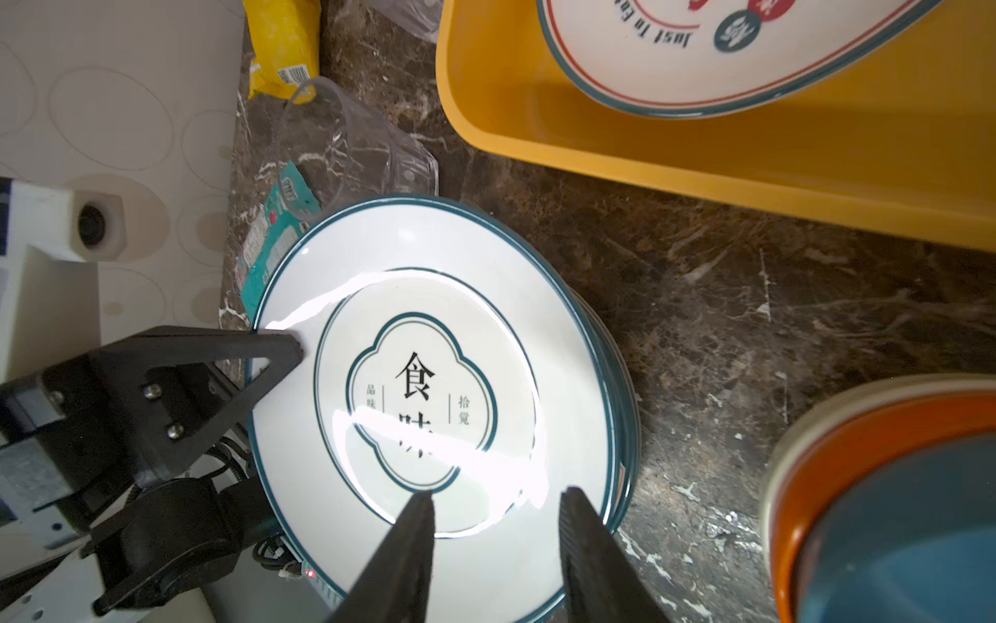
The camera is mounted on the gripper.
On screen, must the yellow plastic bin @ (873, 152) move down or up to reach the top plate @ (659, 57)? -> up
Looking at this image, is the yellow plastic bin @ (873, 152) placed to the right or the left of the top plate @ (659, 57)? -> right
